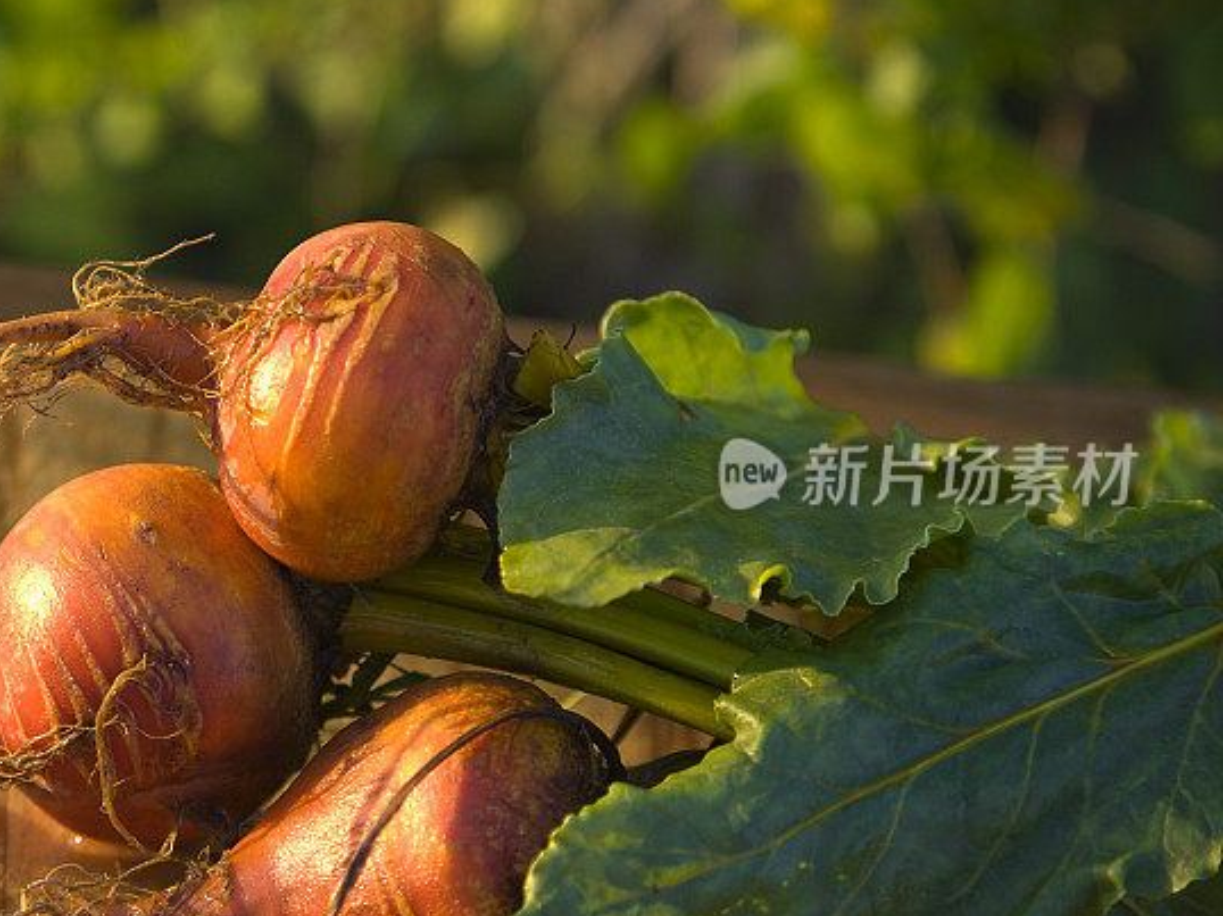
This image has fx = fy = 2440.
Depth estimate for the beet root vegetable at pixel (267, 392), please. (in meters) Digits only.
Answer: 0.461
